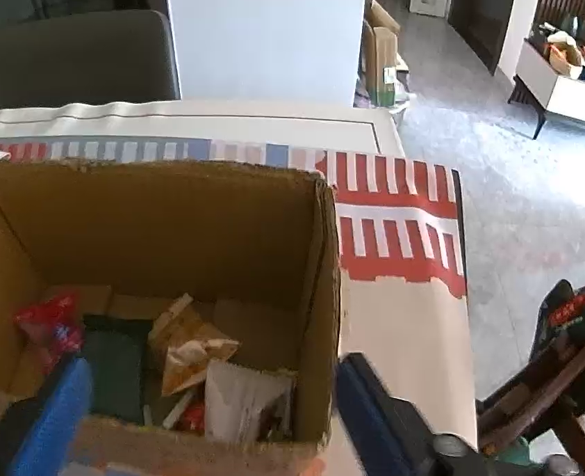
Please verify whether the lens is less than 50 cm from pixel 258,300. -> yep
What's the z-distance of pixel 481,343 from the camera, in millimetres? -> Somewhere near 1178 mm.
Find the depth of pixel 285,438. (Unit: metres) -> It's about 0.252 m away.
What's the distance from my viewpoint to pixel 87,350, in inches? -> 10.6 in, roughly.
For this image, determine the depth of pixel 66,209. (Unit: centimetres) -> I'd say 25.5 cm.
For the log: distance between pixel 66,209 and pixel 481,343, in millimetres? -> Close to 1219 mm.
